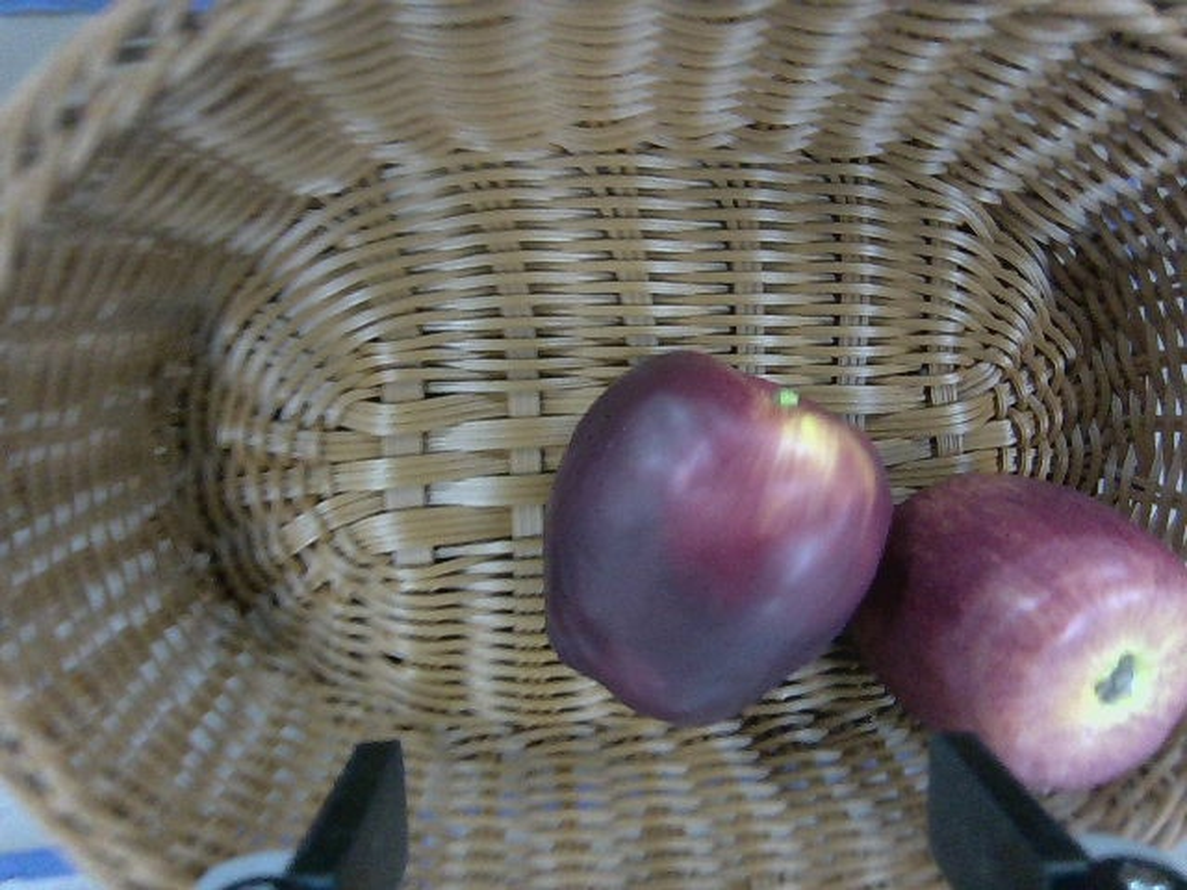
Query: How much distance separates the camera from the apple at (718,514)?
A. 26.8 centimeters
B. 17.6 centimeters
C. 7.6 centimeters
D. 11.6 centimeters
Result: B
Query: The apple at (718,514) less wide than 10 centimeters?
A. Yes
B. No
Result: A
